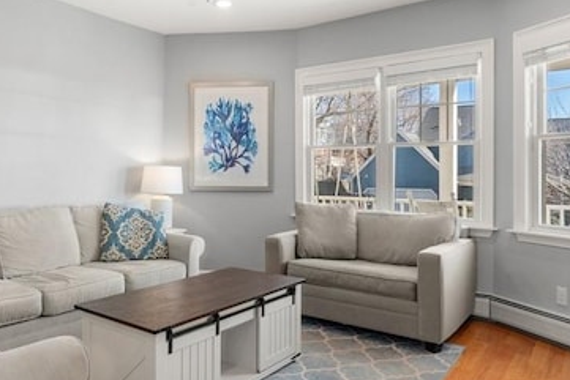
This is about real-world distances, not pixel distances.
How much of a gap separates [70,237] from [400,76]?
306cm

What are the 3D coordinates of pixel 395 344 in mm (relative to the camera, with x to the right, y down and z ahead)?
(729, 1044, 3339)

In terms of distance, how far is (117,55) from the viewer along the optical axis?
4.30 meters

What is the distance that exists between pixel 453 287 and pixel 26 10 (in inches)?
149

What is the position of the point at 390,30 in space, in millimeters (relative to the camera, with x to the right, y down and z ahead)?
(909, -1404, 4260)

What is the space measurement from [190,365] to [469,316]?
2.50m

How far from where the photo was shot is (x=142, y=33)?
14.9 ft

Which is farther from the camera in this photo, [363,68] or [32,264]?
[363,68]

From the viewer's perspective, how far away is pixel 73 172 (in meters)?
3.91

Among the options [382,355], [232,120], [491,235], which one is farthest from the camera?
[232,120]

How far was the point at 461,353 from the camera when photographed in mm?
3216

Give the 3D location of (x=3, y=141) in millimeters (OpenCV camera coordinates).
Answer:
(-2148, -373, 3389)

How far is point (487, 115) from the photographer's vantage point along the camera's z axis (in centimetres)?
385

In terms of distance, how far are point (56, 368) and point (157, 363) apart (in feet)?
2.57

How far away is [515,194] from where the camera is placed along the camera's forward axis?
369 centimetres

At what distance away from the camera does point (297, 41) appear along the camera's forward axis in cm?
472

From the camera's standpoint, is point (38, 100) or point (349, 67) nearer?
point (38, 100)

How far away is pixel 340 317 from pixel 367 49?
2.38m

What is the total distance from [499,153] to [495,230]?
0.59 meters

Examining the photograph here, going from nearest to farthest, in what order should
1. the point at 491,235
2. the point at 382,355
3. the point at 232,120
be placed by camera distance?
1. the point at 382,355
2. the point at 491,235
3. the point at 232,120

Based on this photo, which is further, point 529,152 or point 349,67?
point 349,67

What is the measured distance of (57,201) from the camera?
12.4ft

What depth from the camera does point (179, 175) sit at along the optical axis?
4464 millimetres
